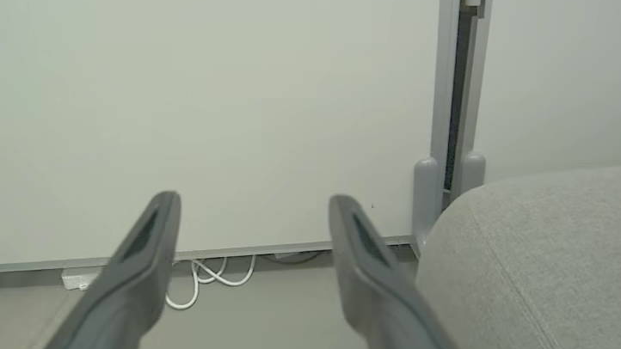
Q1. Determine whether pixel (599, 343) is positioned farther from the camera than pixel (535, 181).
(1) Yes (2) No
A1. 2

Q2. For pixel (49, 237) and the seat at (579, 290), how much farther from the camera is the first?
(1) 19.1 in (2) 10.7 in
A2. 1

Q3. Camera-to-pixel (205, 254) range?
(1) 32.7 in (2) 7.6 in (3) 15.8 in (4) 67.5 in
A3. 1

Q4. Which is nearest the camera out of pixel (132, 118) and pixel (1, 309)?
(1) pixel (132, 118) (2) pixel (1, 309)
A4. 1

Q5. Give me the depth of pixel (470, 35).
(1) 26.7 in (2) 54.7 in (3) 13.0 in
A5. 1

